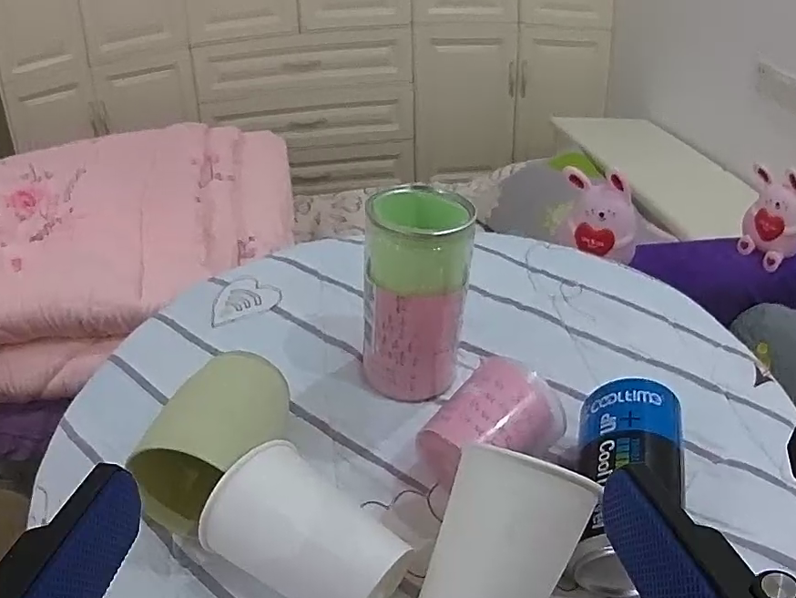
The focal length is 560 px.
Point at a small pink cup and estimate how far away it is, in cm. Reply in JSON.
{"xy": [490, 418], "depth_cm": 29.9}
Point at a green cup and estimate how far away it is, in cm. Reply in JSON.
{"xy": [212, 441], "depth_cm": 27.2}
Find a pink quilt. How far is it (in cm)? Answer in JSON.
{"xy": [62, 263], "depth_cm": 89.1}
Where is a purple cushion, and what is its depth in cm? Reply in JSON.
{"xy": [736, 268], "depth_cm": 75.2}
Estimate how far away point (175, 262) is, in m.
0.936
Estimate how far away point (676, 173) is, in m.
1.327
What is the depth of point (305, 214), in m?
1.610
